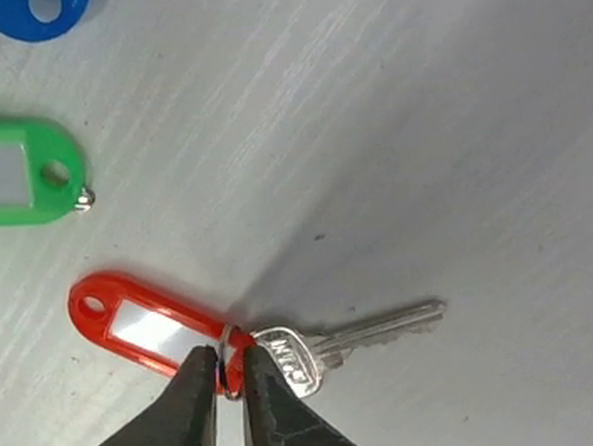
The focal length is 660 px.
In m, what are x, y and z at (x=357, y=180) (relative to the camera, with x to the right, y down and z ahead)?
(0.012, -0.009, 0.139)

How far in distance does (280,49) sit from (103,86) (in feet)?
0.117

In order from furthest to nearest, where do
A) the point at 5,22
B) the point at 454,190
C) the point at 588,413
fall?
the point at 588,413, the point at 454,190, the point at 5,22

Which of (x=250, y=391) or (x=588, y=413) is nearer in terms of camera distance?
(x=250, y=391)

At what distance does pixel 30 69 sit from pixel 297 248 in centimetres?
6.6

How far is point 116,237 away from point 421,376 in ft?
0.269

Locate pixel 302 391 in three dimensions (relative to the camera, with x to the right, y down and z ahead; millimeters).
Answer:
(1, 43, 165)

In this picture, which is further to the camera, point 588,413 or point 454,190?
point 588,413

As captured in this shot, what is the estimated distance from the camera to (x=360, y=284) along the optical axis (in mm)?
151

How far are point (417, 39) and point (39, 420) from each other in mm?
137

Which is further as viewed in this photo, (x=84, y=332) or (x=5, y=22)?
(x=84, y=332)

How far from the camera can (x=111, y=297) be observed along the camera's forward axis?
15.1cm

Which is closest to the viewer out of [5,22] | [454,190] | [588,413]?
[5,22]

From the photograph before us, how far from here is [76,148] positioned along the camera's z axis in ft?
0.443

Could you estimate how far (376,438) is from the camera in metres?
0.174

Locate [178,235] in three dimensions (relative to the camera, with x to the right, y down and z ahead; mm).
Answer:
(-27, 3, 145)

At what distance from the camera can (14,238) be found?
146 mm

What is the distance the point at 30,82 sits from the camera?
12.9 cm

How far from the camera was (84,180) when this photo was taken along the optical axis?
5.40 inches

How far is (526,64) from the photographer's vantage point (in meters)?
0.128

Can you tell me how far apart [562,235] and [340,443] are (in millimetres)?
80

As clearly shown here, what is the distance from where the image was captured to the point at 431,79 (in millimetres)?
129

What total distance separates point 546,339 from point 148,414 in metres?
0.102
